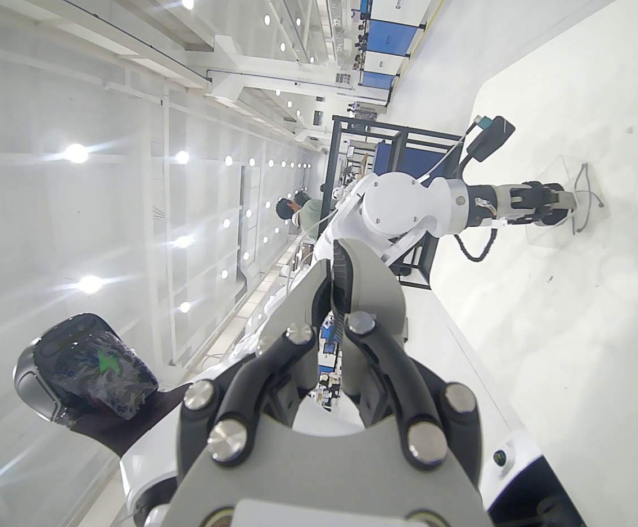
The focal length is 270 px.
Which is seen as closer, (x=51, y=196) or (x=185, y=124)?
(x=51, y=196)

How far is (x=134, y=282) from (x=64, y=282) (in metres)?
0.917

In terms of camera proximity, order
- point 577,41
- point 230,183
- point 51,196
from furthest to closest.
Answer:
point 230,183, point 51,196, point 577,41

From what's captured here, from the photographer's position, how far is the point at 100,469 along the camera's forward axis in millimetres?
3733

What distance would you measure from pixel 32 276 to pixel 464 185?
3.997 metres

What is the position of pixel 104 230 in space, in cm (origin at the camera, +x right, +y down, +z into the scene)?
(-270.8, -42.3, 335.0)

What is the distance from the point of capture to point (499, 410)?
1.302m

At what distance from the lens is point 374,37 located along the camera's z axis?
4567mm

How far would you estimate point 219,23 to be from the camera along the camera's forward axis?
3.963m

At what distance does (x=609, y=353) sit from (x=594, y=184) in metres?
0.208

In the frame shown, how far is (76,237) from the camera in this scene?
3043mm

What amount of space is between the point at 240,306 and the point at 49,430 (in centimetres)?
397.5

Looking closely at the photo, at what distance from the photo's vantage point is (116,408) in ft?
1.533

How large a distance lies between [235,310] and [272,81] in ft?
15.771

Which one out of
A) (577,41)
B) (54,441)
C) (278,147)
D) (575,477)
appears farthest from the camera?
(278,147)

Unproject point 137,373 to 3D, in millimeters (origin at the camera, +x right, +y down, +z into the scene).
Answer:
(-354, 216, 523)

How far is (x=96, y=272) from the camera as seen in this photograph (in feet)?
10.945

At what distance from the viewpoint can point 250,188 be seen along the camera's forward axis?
6.158m

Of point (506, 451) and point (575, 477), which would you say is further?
point (506, 451)

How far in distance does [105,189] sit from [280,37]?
15.925 ft

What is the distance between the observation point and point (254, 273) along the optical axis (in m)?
6.789

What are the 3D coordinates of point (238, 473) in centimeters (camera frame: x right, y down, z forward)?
(-1.7, 4.4, 5.6)

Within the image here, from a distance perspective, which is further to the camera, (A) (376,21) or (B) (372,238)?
(A) (376,21)
